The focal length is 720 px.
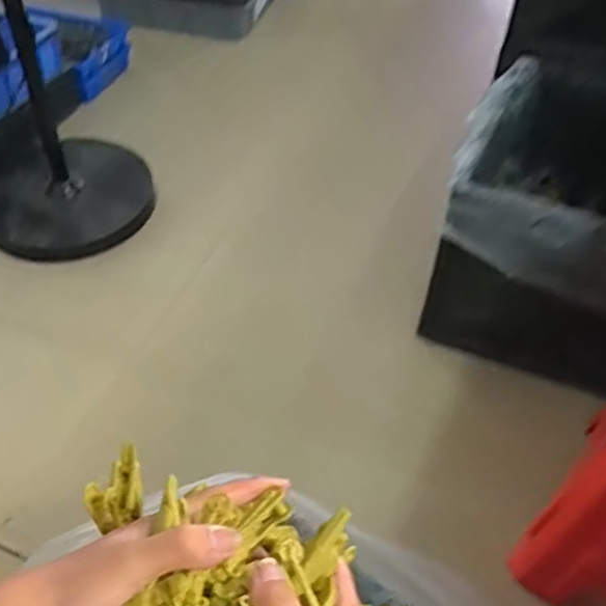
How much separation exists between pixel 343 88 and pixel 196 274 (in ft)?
2.723

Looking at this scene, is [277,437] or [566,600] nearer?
[566,600]

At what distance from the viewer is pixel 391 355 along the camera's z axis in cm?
132.3

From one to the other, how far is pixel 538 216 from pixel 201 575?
945 mm

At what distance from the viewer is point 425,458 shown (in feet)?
4.021

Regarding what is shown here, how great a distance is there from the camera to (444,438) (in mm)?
1248

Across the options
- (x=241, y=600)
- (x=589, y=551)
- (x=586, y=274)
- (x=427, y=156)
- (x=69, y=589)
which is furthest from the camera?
(x=427, y=156)

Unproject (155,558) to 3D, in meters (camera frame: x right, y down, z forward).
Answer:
(-0.069, 0.120, 0.320)

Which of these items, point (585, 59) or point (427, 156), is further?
point (427, 156)

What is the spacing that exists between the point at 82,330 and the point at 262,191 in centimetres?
61.6

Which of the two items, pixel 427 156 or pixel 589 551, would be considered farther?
pixel 427 156

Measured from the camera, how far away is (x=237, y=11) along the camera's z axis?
7.088 ft

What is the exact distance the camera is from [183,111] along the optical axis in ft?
6.654

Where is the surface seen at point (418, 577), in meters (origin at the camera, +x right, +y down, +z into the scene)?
(0.122, 0.290, 0.750)

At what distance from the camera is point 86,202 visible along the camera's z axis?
5.297 ft

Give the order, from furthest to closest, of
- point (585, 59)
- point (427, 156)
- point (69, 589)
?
1. point (427, 156)
2. point (585, 59)
3. point (69, 589)

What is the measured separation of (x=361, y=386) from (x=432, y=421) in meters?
0.134

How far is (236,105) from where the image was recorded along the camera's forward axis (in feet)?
6.689

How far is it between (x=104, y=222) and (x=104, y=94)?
55.8 centimetres

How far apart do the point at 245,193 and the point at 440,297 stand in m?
0.630

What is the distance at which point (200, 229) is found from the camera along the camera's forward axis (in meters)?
1.647

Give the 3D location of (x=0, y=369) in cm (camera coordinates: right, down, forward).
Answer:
(-57.9, 12.5, 131.1)

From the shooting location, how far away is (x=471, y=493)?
3.901ft
